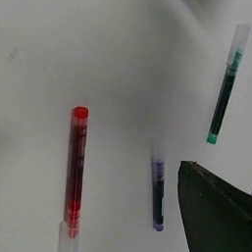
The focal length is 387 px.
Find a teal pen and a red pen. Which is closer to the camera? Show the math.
Teal pen: pixel (225, 87), depth ~ 43.0 cm
Red pen: pixel (75, 170), depth ~ 28.1 cm
Compare the depths: 28.1 < 43.0
Closer to the camera: red pen
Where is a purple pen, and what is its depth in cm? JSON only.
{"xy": [159, 194], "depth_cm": 40.5}
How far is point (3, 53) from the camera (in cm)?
20.5
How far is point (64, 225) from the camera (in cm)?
30.7
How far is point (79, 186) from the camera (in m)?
0.291
